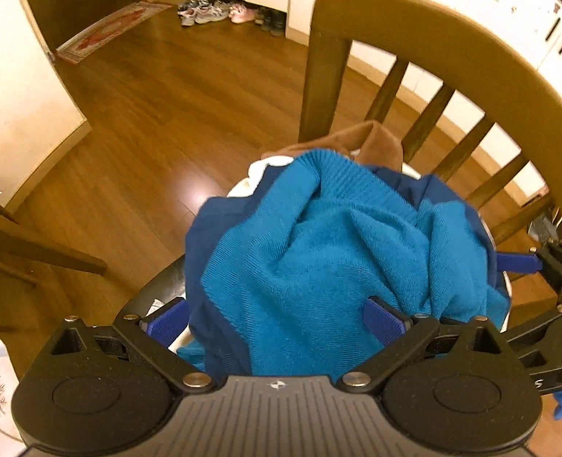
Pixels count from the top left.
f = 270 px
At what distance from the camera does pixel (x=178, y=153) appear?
Pixel (x=178, y=153) sits about 1.016 metres away.

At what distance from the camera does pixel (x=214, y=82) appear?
Pixel (x=214, y=82) sits about 1.182 metres away.

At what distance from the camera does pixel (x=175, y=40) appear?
Pixel (x=175, y=40) sits about 1.353 metres away.

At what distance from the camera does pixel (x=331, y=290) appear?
Pixel (x=331, y=290) sits about 0.141 metres away.

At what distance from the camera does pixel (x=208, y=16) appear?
Pixel (x=208, y=16) sits about 1.399 metres away.

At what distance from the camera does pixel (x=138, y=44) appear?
Pixel (x=138, y=44) sits about 1.353 metres away.

